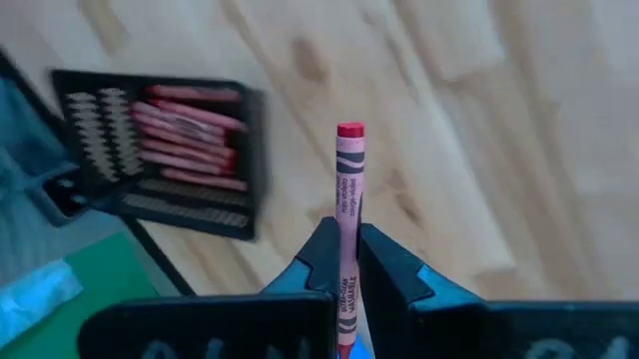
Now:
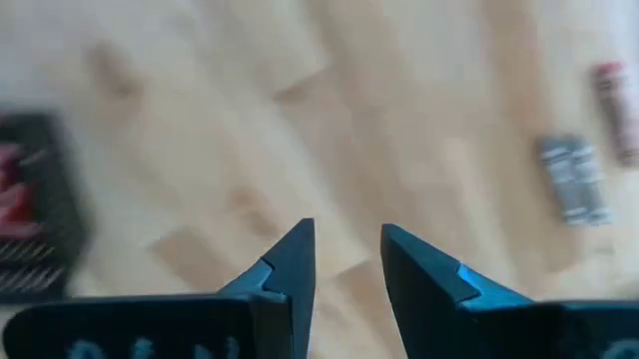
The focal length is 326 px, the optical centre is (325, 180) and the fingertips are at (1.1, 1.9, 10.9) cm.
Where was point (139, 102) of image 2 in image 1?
[324, 88]
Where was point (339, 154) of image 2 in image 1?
[501, 150]
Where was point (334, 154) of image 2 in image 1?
[495, 149]
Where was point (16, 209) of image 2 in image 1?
[225, 167]
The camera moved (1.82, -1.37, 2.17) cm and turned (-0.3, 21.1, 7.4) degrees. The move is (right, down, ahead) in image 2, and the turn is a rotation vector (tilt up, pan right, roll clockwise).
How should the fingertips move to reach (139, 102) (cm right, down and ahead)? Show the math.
Match in image 1: (324, 88)
Lens distortion: small
With the camera's turn undone = (324, 88) rotated by (0.3, -21.1, -7.4) degrees = (185, 88)
Parallax in x = 185 - 139 = 46 px
Pixels from centre = 185 - 325 = -140 px
Depth = (focal length * move right - pixels from centre * move ahead) / parallax = (326 * 1.82 - (-140) * 2.17) / 46 = (593.32 - (-303.8)) / 46 = 897.12 / 46 = 19.5 cm
Right of the camera = (x - centre x) * depth / focal length = (139 - 325) * 19.5 / 326 = -11.1 cm
Down from the camera = (y - centre y) * depth / focal length = (102 - 180) * 19.5 / 326 = -4.7 cm
Offset = (right, down, depth) - fingertips = (-11.1, -4.7, 19.5) - (1.1, 1.9, 10.9) = (-12.2, -6.6, 8.6) cm
Between the fingers? no
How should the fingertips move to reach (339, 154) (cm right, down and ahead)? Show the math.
Match in image 1: (501, 150)
Lens distortion: small
With the camera's turn undone = (501, 150) rotated by (0.3, -21.1, -7.4) degrees = (362, 139)
Parallax in x = 362 - 339 = 23 px
Pixels from centre = 362 - 325 = 37 px
Depth = (focal length * move right - pixels from centre * move ahead) / parallax = (326 * 1.82 - 37 * 2.17) / 23 = (593.32 - 80.29) / 23 = 513.03 / 23 = 22.3 cm
Right of the camera = (x - centre x) * depth / focal length = (339 - 325) * 22.3 / 326 = 1.0 cm
Down from the camera = (y - centre y) * depth / focal length = (154 - 180) * 22.3 / 326 = -1.8 cm
Offset = (right, down, depth) - fingertips = (1.0, -1.8, 22.3) - (1.1, 1.9, 10.9) = (-0.1, -3.7, 11.4) cm
Between the fingers? no
